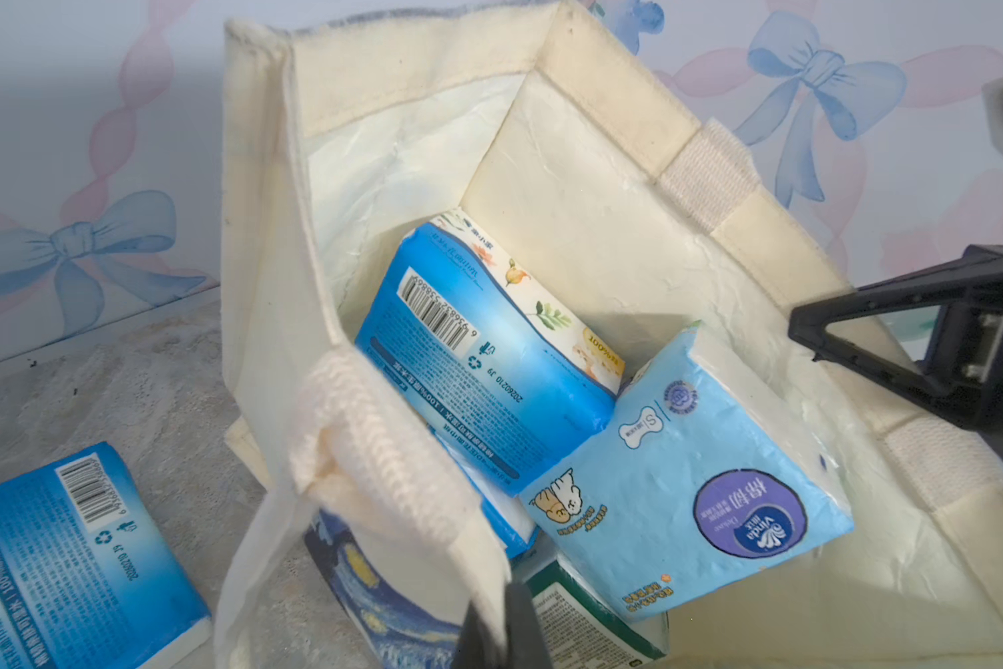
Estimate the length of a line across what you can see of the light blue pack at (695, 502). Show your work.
True size ≈ 9.6 cm
Endpoints: (613, 413), (759, 571)
Apparent size = √((759 - 613)² + (571 - 413)²) = 215 px
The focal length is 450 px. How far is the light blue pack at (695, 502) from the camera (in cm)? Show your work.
Depth = focal length · true size / apparent size = 450 · 9.6 / 215 = 20.1 cm
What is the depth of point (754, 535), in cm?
20.4
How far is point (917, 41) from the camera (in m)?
0.386
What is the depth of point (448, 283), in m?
0.207
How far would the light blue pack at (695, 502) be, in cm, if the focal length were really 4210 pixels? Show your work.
Depth = focal length · true size / apparent size = 4210 · 9.6 / 215 = 188.0 cm
